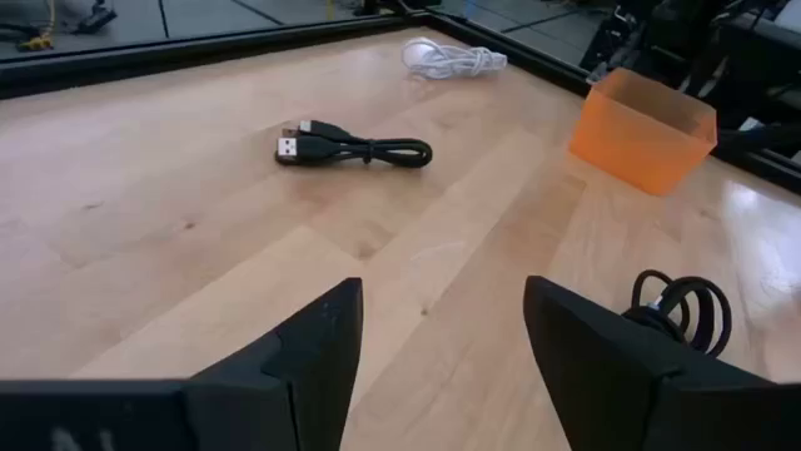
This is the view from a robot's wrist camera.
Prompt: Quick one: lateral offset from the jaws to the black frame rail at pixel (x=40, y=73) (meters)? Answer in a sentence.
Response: In the left-right direction, the black frame rail at pixel (x=40, y=73) is displaced from the claw by 0.264m to the left.

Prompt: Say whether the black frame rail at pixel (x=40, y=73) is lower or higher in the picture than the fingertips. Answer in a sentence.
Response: The black frame rail at pixel (x=40, y=73) is higher in the picture.

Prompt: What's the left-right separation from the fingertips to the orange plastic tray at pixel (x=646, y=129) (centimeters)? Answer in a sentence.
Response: Taken left-right from the claw, the orange plastic tray at pixel (x=646, y=129) is located 22.2cm to the right.

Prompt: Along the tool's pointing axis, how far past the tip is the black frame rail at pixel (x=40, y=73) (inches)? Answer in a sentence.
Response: Moving straight along its axis, the tool tip reaches the level of the black frame rail at pixel (x=40, y=73) after 8.0in.

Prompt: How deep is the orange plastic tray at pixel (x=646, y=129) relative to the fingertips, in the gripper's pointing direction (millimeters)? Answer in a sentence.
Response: Looking down the gripper's axis, the fingertips are behind the orange plastic tray at pixel (x=646, y=129) by 301mm.

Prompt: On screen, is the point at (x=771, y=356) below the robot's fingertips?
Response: Yes.

